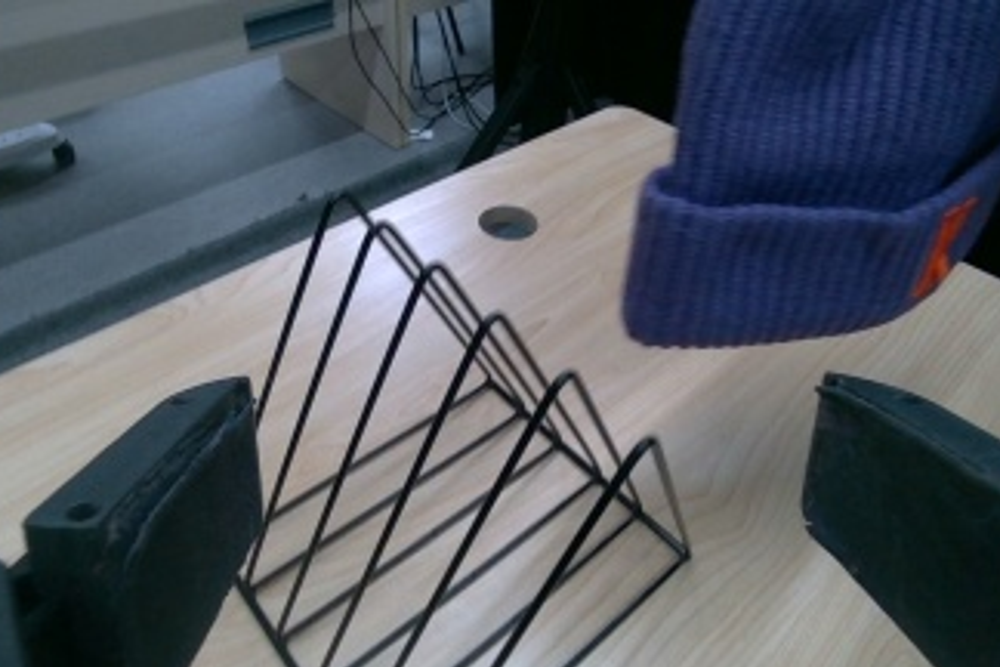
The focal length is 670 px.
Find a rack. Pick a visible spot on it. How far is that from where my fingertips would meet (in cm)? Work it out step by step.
Where the fingertips would meet: pixel (517, 415), depth ≈ 11.4 cm
Rack: pixel (498, 588), depth ≈ 33.8 cm
Forward = object depth − fingertip depth = 33.8 − 11.4 = 22.4 cm
Right of the fingertips ≈ 0.9 cm
Down from the fingertips ≈ 10.2 cm
Straight-line distance = √(forward² + right² + down²) = √(22.4² + 0.9² + 10.2²) = 24.6 cm
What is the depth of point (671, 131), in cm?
66.6
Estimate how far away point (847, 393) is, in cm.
8.7
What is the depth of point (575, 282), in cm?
50.3
